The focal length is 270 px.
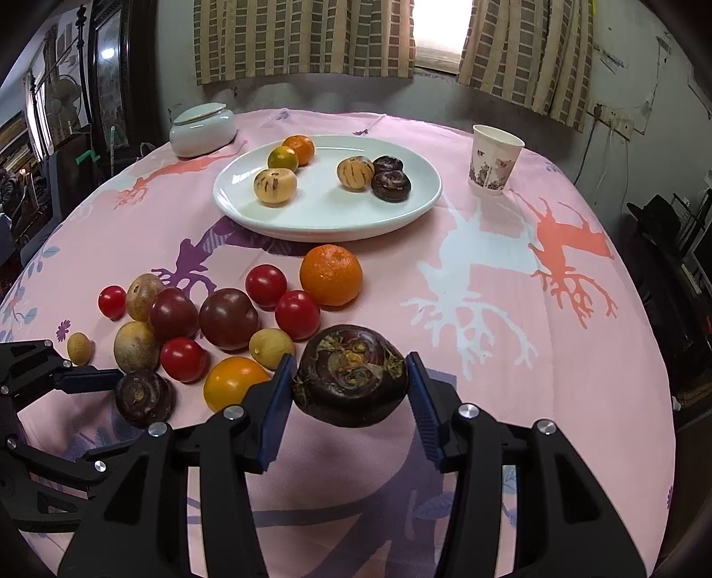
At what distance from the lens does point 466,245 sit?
9.61 inches

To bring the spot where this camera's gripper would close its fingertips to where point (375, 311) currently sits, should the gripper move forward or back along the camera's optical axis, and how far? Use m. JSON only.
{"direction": "forward", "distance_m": 0.066}

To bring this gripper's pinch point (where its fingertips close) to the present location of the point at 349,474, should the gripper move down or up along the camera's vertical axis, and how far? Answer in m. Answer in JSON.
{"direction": "down", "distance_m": 0.062}

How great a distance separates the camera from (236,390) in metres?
0.123

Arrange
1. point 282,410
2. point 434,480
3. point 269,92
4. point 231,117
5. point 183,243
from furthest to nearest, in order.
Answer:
point 269,92, point 231,117, point 183,243, point 434,480, point 282,410

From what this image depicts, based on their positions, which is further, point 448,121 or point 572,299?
point 448,121

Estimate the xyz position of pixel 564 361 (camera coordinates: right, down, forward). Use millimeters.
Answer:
(161, 54, 156)

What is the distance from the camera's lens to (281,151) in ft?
0.965

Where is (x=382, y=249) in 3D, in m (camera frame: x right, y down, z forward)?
(0.027, -0.036, 0.239)

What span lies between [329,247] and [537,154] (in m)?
0.561

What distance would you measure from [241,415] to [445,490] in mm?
119

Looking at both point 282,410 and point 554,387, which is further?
point 554,387

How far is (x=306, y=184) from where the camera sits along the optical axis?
308mm

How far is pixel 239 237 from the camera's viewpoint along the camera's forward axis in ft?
0.810

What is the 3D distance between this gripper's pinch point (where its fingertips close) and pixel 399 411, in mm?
47

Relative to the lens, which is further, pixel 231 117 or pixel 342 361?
pixel 231 117

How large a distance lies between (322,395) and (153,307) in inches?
5.56

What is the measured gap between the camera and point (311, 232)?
0.200 m

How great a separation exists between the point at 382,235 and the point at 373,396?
7.16 inches

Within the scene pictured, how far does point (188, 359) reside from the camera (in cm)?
14.2

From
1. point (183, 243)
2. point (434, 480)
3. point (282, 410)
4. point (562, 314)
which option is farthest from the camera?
point (183, 243)

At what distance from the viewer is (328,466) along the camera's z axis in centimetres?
12.5

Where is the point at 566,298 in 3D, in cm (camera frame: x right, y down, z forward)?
(19.5, 0.7, 19.3)

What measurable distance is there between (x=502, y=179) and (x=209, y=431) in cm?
38.1

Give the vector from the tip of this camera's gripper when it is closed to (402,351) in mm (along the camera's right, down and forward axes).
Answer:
(32, 3, 43)

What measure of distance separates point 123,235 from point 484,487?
39.8cm

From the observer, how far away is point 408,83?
0.755m
